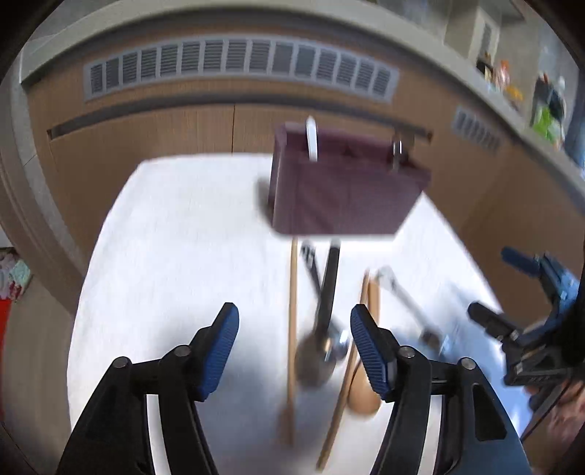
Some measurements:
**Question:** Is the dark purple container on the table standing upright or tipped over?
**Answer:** It is standing upright.

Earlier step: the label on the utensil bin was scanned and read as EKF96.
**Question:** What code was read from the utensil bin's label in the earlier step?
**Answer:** The code read from the label was EKF96.

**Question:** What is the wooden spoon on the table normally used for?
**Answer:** It is normally used for stirring or serving food.

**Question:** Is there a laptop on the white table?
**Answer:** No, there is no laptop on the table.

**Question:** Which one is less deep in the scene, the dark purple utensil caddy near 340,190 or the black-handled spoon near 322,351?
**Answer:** the black-handled spoon

